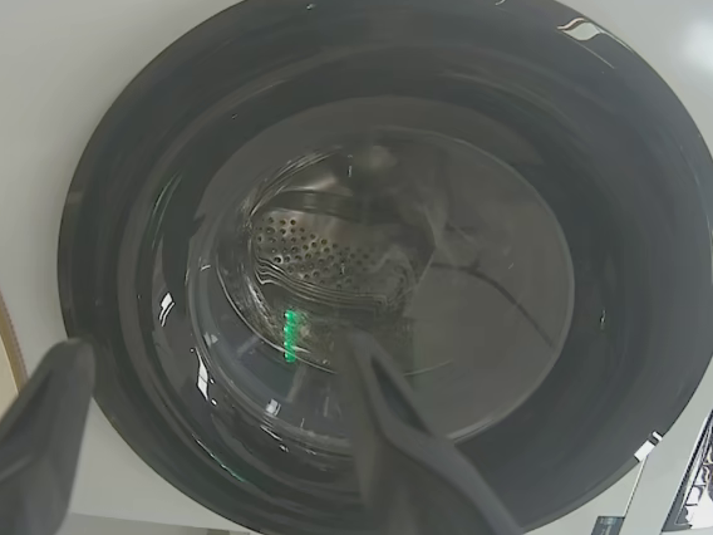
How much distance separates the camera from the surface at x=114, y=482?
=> I'd estimate 615 millimeters.
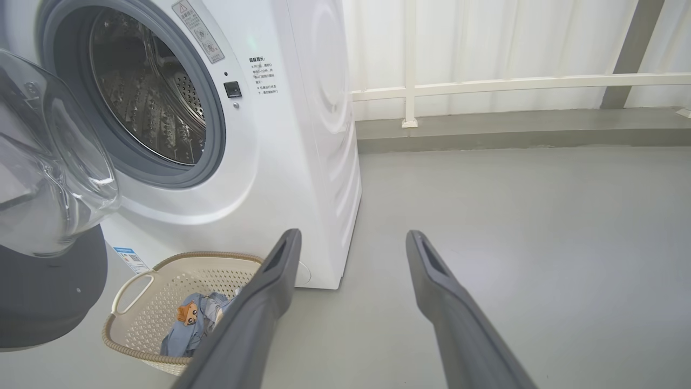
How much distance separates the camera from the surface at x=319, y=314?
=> I'd estimate 604 millimeters.
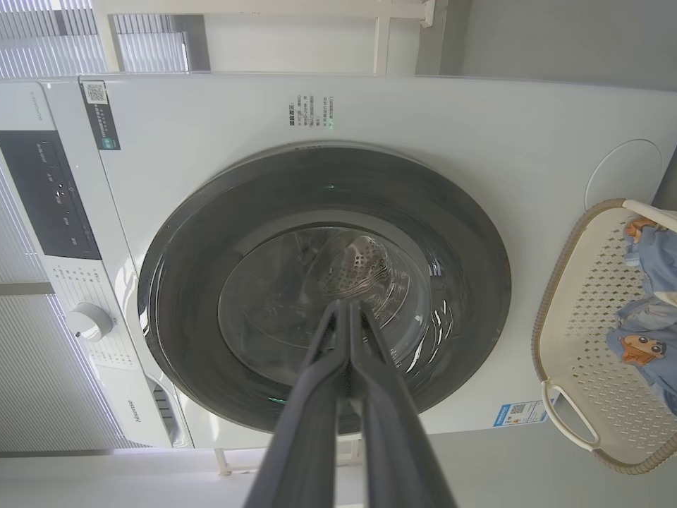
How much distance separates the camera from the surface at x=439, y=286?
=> I'd estimate 455 millimeters.
